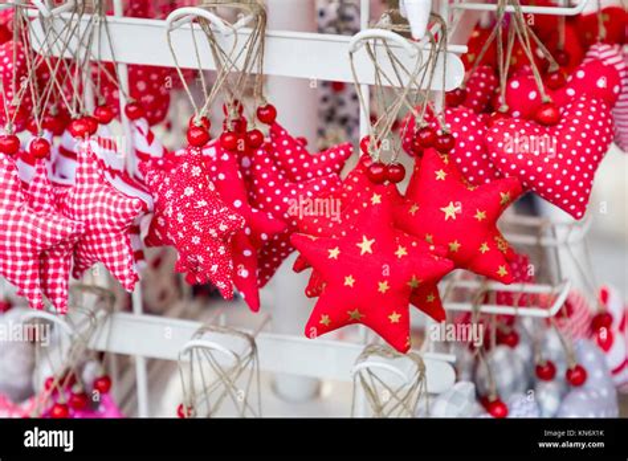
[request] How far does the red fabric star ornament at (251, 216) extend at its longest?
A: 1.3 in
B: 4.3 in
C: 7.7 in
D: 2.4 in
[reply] B
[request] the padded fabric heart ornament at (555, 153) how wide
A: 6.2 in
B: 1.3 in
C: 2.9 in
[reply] C
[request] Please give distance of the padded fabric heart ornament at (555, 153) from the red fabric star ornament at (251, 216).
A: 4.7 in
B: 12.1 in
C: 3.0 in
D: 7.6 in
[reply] D
